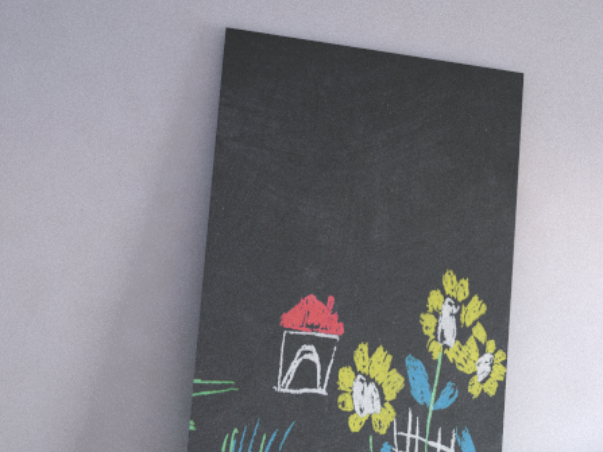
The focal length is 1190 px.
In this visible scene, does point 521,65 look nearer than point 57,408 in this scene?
No

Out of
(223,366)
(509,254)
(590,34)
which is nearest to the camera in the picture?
(223,366)

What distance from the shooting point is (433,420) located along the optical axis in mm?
3563

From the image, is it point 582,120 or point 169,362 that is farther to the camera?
point 582,120

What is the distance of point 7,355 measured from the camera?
11.5ft

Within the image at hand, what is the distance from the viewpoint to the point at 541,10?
3.95 m

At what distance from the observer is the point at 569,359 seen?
12.5 ft

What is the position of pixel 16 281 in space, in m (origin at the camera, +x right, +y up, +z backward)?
(-0.84, -0.16, -3.53)

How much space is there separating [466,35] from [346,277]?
89 cm

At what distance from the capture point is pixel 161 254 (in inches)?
142

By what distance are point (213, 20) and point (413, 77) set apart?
0.64 metres

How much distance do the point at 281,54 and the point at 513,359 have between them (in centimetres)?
120

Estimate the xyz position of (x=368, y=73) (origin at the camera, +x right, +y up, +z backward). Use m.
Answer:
(0.21, 0.47, -3.77)

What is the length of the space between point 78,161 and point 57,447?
2.80ft

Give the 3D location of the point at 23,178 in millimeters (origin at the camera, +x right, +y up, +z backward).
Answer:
(-823, 137, -3570)

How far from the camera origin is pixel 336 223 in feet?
12.0

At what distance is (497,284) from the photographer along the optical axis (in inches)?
146

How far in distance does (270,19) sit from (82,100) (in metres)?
0.63

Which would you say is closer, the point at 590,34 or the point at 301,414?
the point at 301,414

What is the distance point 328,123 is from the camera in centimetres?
371

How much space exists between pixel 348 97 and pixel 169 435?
1169 mm

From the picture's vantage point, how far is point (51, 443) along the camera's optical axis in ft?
11.4

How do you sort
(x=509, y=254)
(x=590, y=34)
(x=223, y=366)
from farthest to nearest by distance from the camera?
(x=590, y=34)
(x=509, y=254)
(x=223, y=366)
